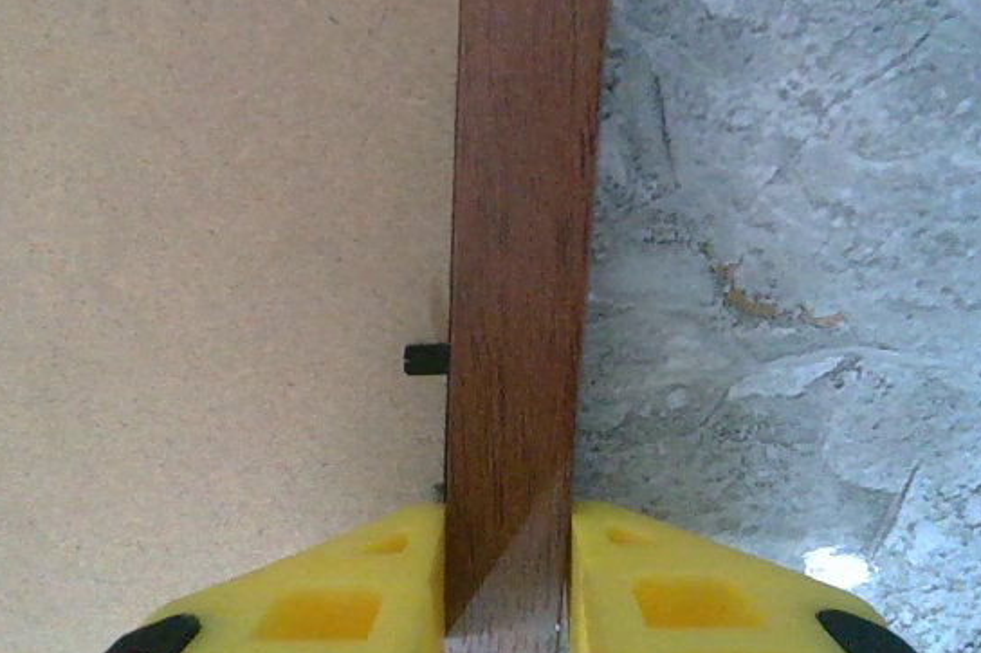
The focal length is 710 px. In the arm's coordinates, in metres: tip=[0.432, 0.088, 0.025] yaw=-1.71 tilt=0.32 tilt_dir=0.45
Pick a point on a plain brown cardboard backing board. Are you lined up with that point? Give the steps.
Plain brown cardboard backing board: at (186, 53)
Spot straight below the gripper: (508, 538)
Error right in the picture ≈ -0.043 m
Error up in the picture ≈ 0.065 m
Picture right, in the arm's axes = (cos(yaw), sin(yaw)) = (cos(-1.71), sin(-1.71)) = (-0.139, -0.990)
Picture up, in the arm's axes = (-sin(yaw), cos(yaw)) = (0.990, -0.139)
Move = error right × picture right + error up × picture up = -0.043 × (-0.139, -0.990) + 0.065 × (0.990, -0.139) = (0.070, 0.034) m
Target = tip + move = (0.432, 0.088) + (0.070, 0.034) = (0.502, 0.122) m
Distance to move = √(0.070² + 0.034²) = 0.078 m
Lined up (within 0.02 m)? 0.078 ≥ 0.02, so no
